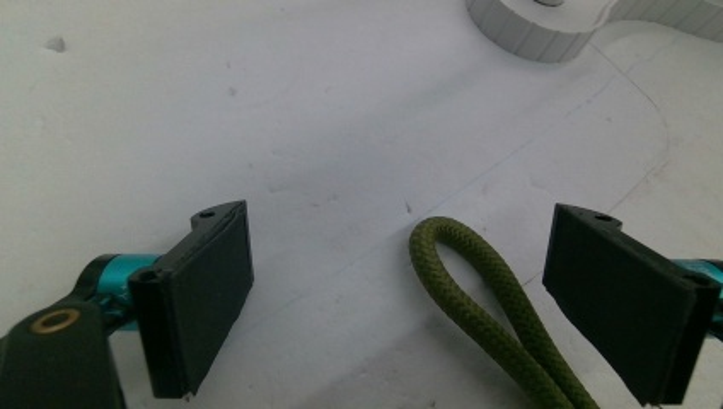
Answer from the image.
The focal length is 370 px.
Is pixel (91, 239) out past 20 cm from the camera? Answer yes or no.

no

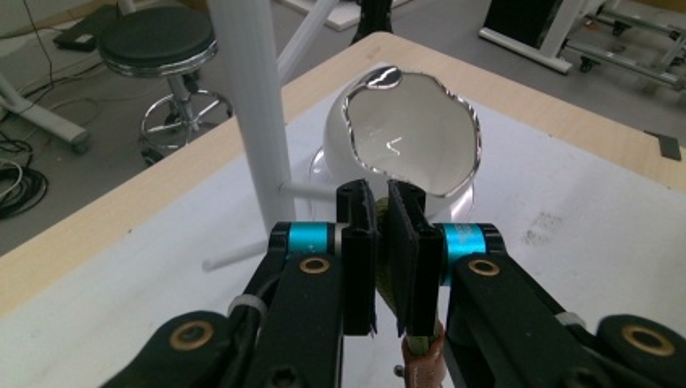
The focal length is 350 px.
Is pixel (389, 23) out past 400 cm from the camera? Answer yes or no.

no

